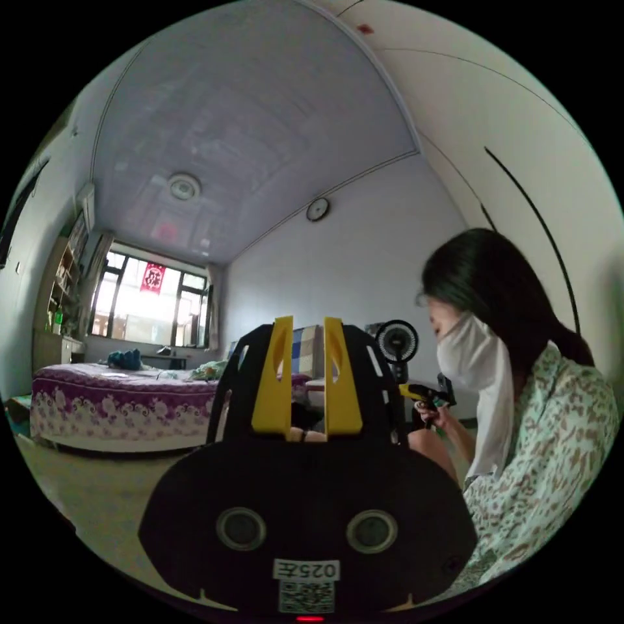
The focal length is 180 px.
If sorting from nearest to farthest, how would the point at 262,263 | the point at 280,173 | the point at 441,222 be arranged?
the point at 441,222 → the point at 280,173 → the point at 262,263

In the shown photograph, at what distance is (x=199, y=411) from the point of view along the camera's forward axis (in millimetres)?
1010

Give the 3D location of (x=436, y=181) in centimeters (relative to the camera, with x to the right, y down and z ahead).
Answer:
(134.8, -152.1, 142.5)

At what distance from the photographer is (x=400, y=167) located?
1.698 metres

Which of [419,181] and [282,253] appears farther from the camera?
[282,253]

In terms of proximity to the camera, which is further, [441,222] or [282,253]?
[282,253]

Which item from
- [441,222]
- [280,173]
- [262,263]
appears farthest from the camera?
[262,263]

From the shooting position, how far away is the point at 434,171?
1.432 m

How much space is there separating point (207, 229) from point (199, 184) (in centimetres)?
99.9

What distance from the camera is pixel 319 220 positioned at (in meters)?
2.372

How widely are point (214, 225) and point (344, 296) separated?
263.3cm

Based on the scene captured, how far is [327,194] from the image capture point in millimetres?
2348

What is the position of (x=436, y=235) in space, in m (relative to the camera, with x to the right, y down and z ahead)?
(1.175, -0.804, 1.445)

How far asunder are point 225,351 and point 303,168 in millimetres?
3344

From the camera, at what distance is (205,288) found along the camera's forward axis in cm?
374.6

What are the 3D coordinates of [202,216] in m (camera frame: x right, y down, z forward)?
(-1.903, -1.718, 2.469)

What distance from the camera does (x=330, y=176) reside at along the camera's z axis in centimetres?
208.8

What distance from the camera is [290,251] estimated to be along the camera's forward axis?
263.5 centimetres

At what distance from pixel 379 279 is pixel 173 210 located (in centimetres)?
330.5

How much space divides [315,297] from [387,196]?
1.516m

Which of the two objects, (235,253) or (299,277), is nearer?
(299,277)

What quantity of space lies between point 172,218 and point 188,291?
168.2 cm

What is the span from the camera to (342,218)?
2137 millimetres
